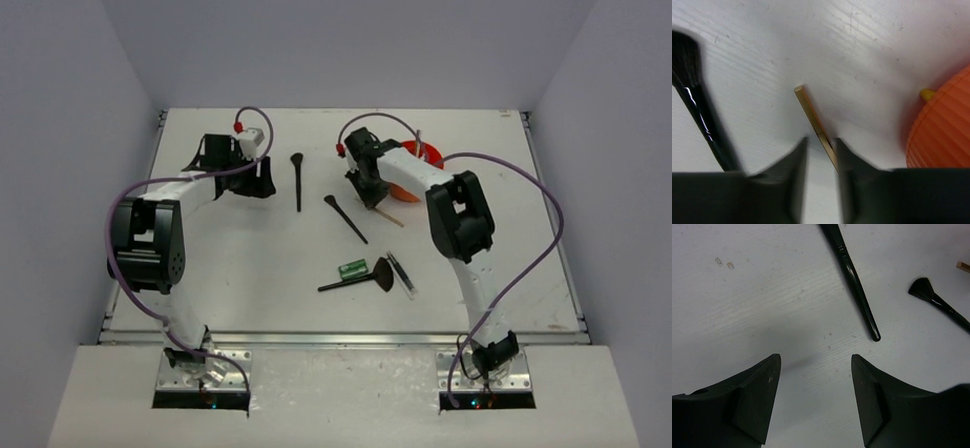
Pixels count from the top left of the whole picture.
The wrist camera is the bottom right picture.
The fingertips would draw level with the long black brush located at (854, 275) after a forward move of 10.1 cm.
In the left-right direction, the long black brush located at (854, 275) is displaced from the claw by 4.1 cm to the right.
